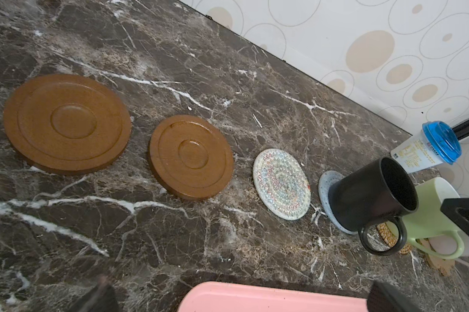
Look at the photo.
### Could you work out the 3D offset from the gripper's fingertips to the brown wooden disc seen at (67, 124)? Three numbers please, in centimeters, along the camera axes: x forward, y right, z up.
(16.4, -17.8, 7.9)

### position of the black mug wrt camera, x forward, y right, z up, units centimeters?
(35.3, 18.2, -5.4)

